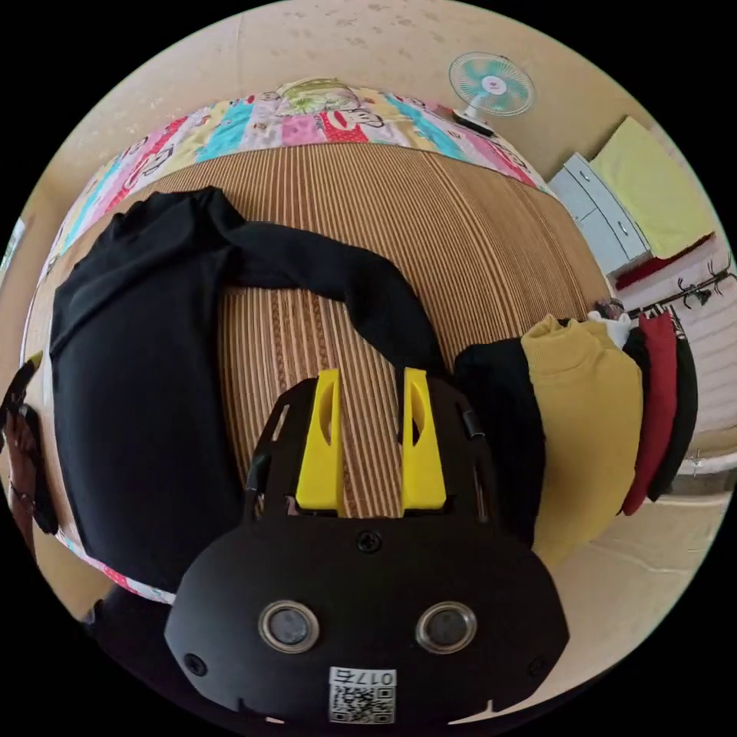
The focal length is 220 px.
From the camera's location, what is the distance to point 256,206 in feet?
0.891

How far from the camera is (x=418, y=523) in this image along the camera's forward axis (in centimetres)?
4.8

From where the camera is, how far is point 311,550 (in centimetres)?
4.2

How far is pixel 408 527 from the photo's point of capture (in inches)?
1.87

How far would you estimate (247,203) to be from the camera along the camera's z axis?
0.272 m
